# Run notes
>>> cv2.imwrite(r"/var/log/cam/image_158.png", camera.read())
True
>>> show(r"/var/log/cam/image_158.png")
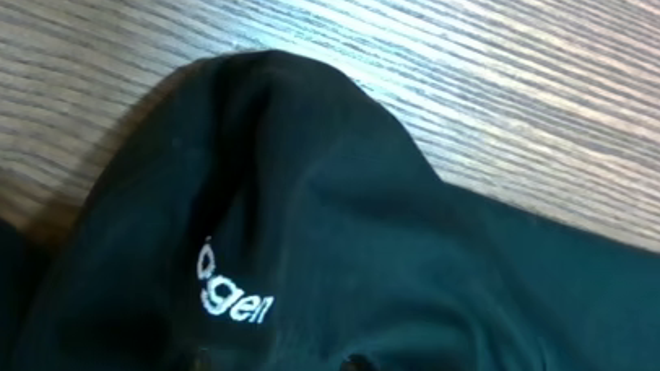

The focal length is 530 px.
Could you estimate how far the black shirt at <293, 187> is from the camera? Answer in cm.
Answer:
It's about 15.8 centimeters away.
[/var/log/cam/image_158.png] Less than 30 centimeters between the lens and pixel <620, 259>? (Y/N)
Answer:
Y
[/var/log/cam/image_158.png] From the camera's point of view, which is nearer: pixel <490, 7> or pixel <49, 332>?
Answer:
Going with pixel <49, 332>.
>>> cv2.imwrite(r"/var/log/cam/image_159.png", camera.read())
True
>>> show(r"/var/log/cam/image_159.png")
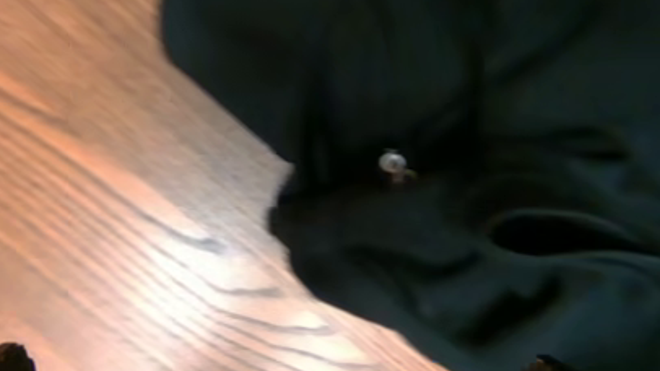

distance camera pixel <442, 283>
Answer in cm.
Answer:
23.0 centimeters from the camera.
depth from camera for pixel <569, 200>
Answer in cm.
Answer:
About 22.0 centimeters.
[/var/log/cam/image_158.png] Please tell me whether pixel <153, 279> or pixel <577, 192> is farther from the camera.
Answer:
Pixel <577, 192> is farther.
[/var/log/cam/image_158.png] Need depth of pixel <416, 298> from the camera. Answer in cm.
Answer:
18.4 centimeters.
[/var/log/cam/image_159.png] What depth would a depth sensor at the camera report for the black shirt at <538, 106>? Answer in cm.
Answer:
Estimated at 21.3 centimeters.
